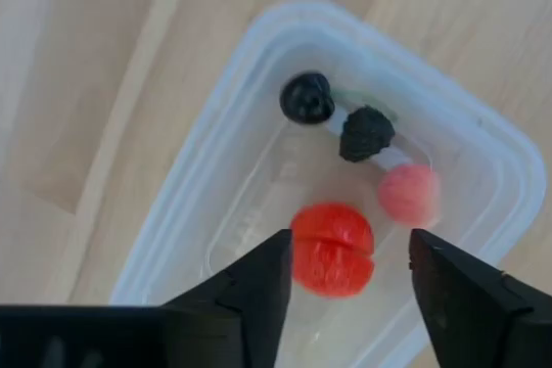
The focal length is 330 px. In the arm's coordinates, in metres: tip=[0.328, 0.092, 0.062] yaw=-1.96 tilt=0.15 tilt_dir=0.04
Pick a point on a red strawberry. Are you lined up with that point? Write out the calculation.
Red strawberry: at (332, 248)
Where the gripper would land: (344, 209)
Offset right in the image ≈ -0.005 m
Offset up in the image ≈ -0.016 m
Image right, in the arm's axes = (cos(yaw), sin(yaw)) = (cos(-1.96), sin(-1.96)) = (-0.379, -0.925)
Image up, in the arm's axes = (-sin(yaw), cos(yaw)) = (0.925, -0.379)
Move = offset right · image right + offset up · image up = -0.005 · (-0.379, -0.925) + (-0.016) · (0.925, -0.379) = (-0.013, 0.011) m
Goal = tip + move = (0.328, 0.092) + (-0.013, 0.011) = (0.315, 0.103) m
Distance to move = √((-0.013)² + 0.011²) = 0.017 m
Lined up (within 0.02 m)? 0.017 < 0.02, so yes
